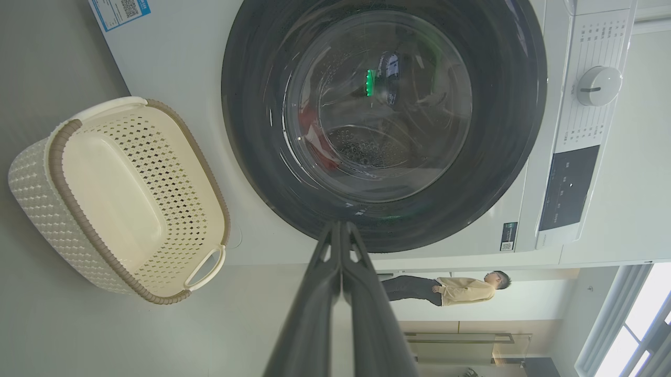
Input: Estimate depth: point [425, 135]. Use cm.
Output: 39.1 cm
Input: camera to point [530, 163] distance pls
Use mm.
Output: 399 mm
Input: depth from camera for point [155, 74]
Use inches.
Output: 14.7 in
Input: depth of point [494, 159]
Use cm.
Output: 36.0 cm
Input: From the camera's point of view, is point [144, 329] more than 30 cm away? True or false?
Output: True
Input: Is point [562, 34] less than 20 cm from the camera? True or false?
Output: False
